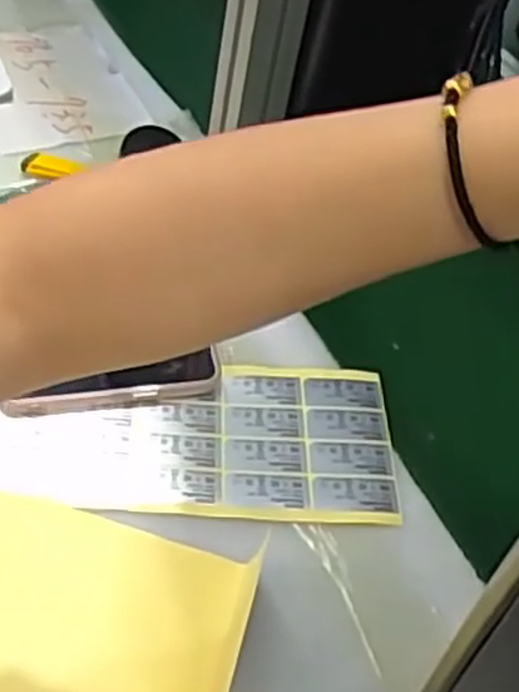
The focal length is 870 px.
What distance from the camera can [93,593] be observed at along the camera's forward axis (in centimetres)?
49.0

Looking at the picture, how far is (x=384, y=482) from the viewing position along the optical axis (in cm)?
56.8

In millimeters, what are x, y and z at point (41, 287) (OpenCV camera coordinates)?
(-73, -19, 285)

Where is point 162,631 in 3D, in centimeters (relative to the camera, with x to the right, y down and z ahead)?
(-5.3, 15.5, 48.1)

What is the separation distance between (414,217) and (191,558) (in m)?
0.325

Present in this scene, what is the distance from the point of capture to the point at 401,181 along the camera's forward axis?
0.793 ft

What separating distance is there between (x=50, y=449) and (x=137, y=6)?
923 millimetres

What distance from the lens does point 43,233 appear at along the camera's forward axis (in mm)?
285

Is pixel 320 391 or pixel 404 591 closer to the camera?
pixel 404 591

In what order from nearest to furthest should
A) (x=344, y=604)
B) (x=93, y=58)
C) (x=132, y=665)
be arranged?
(x=132, y=665)
(x=344, y=604)
(x=93, y=58)

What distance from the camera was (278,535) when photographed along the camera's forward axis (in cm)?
53.6

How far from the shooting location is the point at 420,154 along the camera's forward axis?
0.236 meters

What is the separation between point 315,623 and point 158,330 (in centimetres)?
27.5

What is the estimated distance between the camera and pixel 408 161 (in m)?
0.238

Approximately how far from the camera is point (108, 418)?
57.1cm

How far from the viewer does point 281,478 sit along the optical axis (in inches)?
22.13

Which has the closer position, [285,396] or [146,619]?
[146,619]

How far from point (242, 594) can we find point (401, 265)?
29.5 centimetres

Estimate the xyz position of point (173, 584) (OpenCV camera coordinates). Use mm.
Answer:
(-50, 136, 503)

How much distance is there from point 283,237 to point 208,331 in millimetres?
50

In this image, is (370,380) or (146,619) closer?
(146,619)

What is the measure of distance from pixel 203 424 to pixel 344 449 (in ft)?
0.309

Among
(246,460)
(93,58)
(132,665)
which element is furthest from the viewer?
(93,58)
